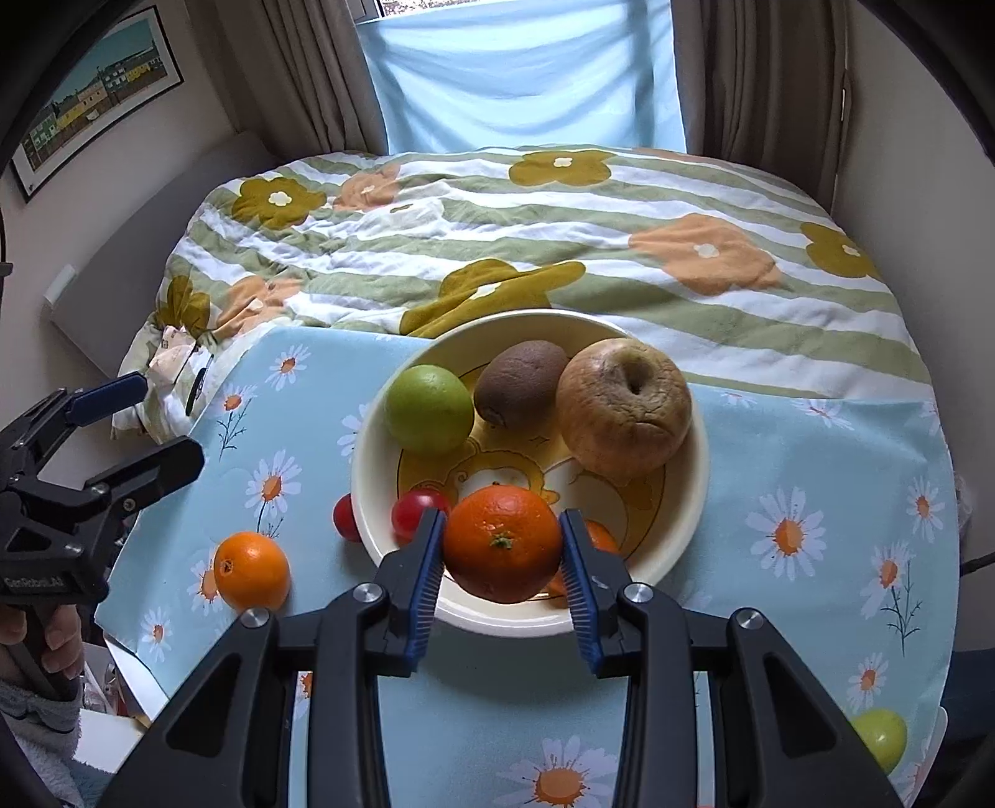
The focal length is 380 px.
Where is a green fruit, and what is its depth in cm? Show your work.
Pixel: (430, 408)
Endpoints: (429, 365), (429, 454)
Size in the image = 454 - 365 = 89 px
Real size ~ 5.1 cm
Distance from the camera = focal length * real size / size in the image = 380 * 5.1 / 89 = 21.8 cm
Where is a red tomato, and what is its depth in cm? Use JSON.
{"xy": [405, 514], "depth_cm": 19.6}
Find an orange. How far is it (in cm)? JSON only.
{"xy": [250, 562], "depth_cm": 18.7}
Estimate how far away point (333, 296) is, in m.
0.716
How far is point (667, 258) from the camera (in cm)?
56.8
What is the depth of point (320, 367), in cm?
32.0
